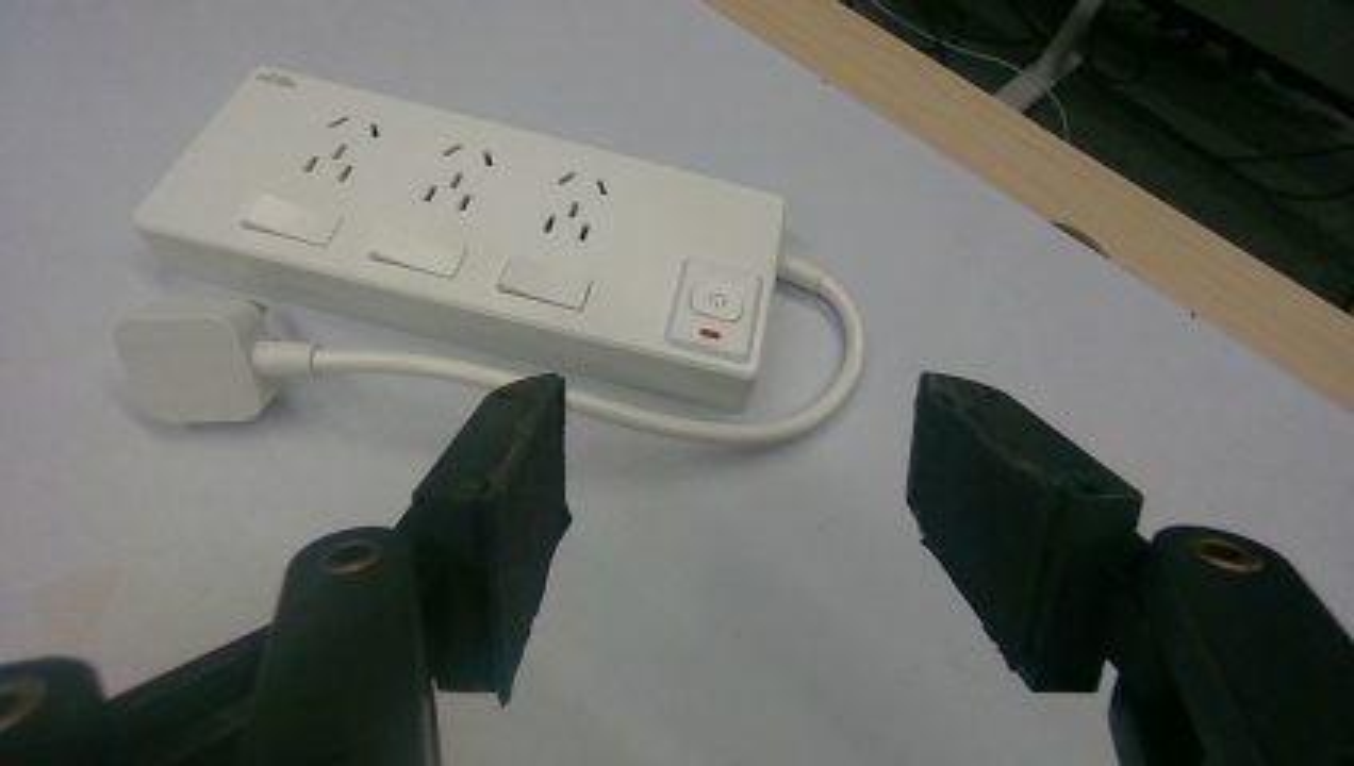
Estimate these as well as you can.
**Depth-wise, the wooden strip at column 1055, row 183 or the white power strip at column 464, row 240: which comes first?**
the white power strip

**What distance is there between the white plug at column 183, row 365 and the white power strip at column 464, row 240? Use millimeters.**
93 millimeters

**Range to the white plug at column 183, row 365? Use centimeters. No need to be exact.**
20 centimeters

